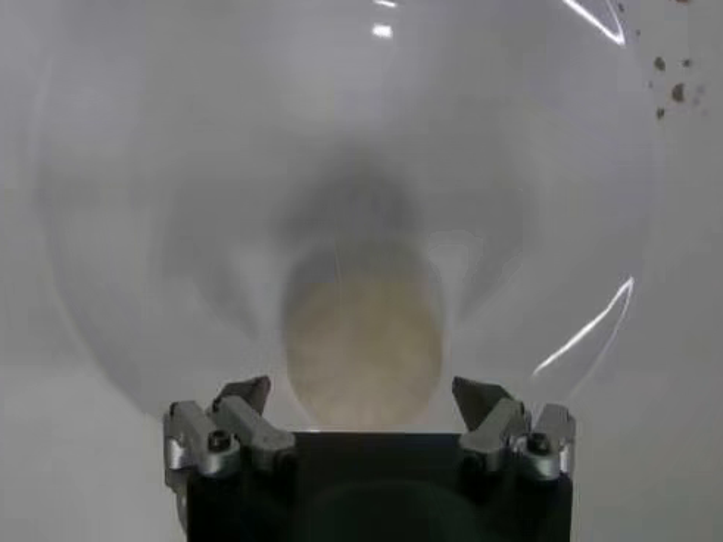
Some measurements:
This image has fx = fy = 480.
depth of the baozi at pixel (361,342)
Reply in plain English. Somewhere near 10 inches.
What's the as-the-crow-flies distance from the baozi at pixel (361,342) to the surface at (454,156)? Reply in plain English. It's about 4 inches.
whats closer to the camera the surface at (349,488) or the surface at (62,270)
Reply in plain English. It's the surface at (349,488).
